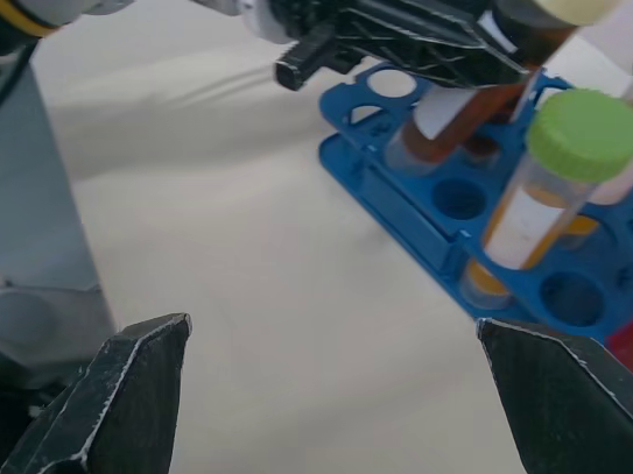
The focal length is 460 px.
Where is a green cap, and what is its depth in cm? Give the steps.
Location: (586, 134)
Edges: (569, 178), (604, 93)
Size in the image = √((604 − 569)² + (178 − 93)²) = 92 px
Actual size ≈ 3.3 cm
Distance = focal length × actual size ÷ size in the image = 460 × 3.3 ÷ 92 = 16.5 cm
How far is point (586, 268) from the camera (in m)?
0.211
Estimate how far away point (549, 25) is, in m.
0.194
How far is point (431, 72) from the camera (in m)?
0.190
